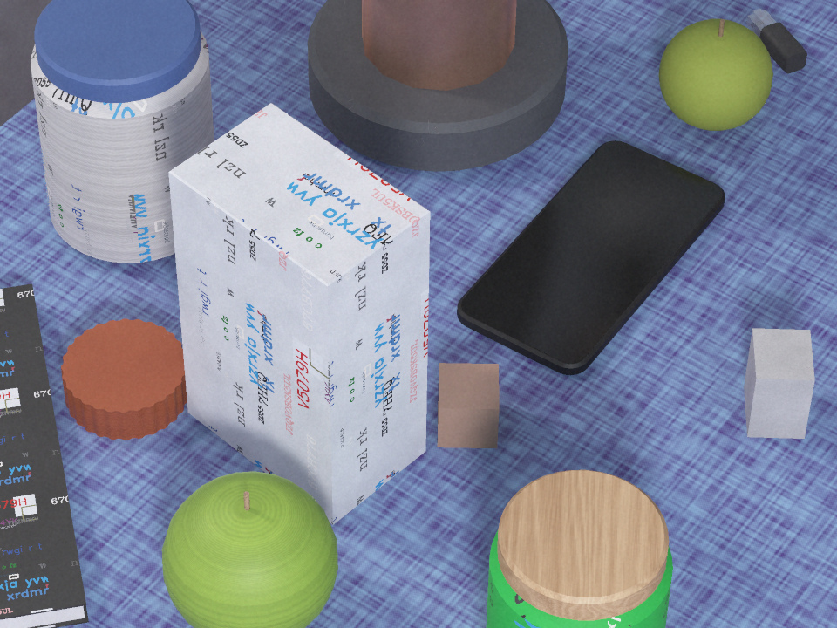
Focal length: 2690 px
Query: Need to know how long the cube at 468,406 is before moving on. Report lengths in meters. Leave out the unit.
Result: 0.04
Query: What's the cube at 468,406's width in meters? Leave out the unit.
Result: 0.03
Query: teleop here, will the cap at 125,378 fit between the pads at 0.1 metres open? Yes or no?
Result: Yes.
Query: What is the true 3D distance from the cap at 125,378 to the block at 779,383 in meters? Leave out the unit.
Result: 0.31
